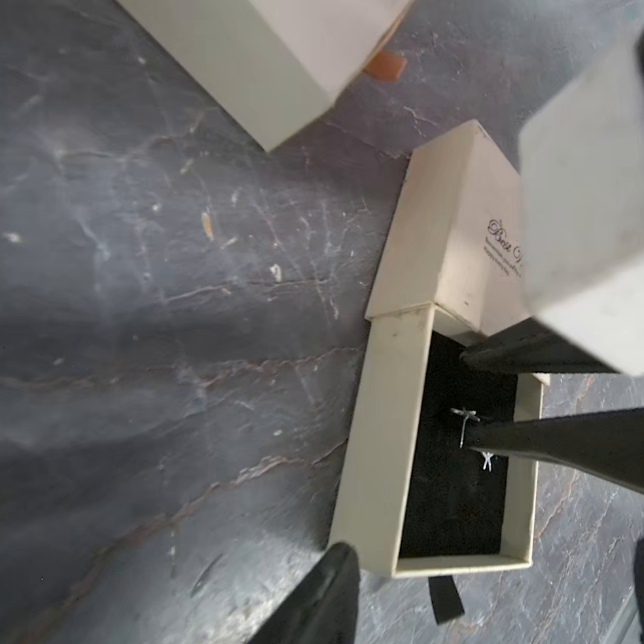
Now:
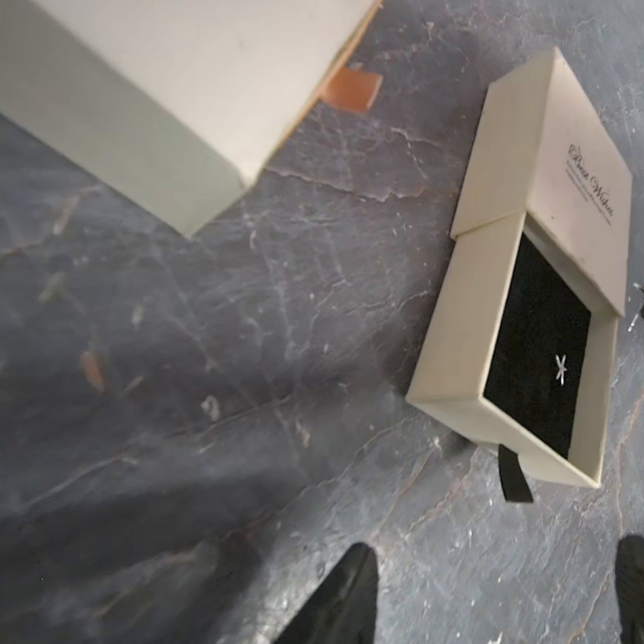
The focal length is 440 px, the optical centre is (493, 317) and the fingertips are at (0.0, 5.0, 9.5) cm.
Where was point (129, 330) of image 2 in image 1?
[229, 205]
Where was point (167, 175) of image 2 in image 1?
[270, 99]
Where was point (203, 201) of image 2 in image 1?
[286, 123]
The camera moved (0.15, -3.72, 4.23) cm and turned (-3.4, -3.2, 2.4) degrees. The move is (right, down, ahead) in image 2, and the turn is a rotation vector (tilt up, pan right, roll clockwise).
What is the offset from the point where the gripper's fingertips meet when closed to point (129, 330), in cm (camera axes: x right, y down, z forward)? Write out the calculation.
Same point in image 1: (229, 205)
Lens distortion: small
With the camera's turn undone = (229, 205) rotated by (3.4, 3.2, -2.4) degrees = (253, 191)
Parallax in y = 191 − 330 = -139 px
Pixels from centre = 191 − 317 = -126 px
Depth = (focal length × move down − pixels from centre × move ahead) / parallax = (440 × (-3.72) − (-126) × 4.23) / (-139) = (-1636.8 − (-532.98)) / (-139) = -1103.82 / (-139) = 7.9 cm
Right of the camera = (x − centre x) × depth / focal length = (129 − 493) × 7.9 / 440 = -6.5 cm
Down from the camera = (y − centre y) × depth / focal length = (330 − 317) × 7.9 / 440 = 0.2 cm
Offset = (right, down, depth) − fingertips = (-6.5, 0.2, 7.9) − (0.0, 5.0, 9.5) = (-6.5, -4.8, -1.6) cm
Between the fingers? no
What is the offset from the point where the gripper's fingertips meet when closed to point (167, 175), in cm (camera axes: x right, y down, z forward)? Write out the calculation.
Same point in image 1: (270, 99)
Lens distortion: small
With the camera's turn undone = (270, 99) rotated by (3.4, 3.2, -2.4) degrees = (284, 81)
Parallax in x = 284 − 167 = 117 px
Pixels from centre = 284 − 493 = -209 px
Depth = (focal length × move right − pixels from centre × move ahead) / parallax = (440 × 0.15 − (-209) × 4.23) / 117 = (66 − (-884.07)) / 117 = 950.07 / 117 = 8.1 cm
Right of the camera = (x − centre x) × depth / focal length = (167 − 493) × 8.1 / 440 = -6.0 cm
Down from the camera = (y − centre y) × depth / focal length = (175 − 317) × 8.1 / 440 = -2.6 cm
Offset = (right, down, depth) − fingertips = (-6.0, -2.6, 8.1) − (0.0, 5.0, 9.5) = (-6.0, -7.6, -1.4) cm
Between the fingers? no
